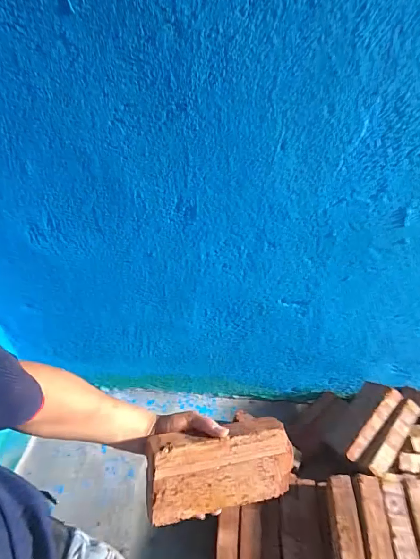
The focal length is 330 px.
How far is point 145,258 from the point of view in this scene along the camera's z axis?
2.510 feet

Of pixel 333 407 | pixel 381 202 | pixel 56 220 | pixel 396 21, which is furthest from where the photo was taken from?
pixel 333 407

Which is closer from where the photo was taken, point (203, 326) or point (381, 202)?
point (381, 202)

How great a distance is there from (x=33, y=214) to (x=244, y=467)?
64.7 centimetres

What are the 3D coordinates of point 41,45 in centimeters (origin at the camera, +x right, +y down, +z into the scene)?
(-26.0, -36.2, 51.2)

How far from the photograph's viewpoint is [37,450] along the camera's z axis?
38.91 inches

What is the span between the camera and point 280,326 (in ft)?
2.909

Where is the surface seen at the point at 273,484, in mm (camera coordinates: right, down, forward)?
(95, 307, 484)

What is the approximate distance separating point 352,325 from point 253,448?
51.0 centimetres

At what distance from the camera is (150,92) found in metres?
0.553

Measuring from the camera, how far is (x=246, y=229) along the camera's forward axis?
70.4 centimetres

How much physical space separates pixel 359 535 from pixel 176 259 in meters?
0.706

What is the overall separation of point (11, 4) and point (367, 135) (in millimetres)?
584

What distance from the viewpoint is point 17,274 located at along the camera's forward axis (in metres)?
0.838

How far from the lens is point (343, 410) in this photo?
98.1 centimetres

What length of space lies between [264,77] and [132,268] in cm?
47.7

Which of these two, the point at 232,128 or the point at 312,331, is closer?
the point at 232,128

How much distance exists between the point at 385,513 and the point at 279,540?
243 millimetres

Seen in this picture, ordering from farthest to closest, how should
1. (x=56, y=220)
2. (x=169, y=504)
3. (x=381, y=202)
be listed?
(x=56, y=220) → (x=381, y=202) → (x=169, y=504)

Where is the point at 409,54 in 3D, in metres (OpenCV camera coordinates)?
(0.294, -0.330, 0.498)

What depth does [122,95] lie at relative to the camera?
0.556m

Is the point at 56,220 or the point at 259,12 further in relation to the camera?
the point at 56,220

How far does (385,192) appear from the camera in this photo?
2.048 ft
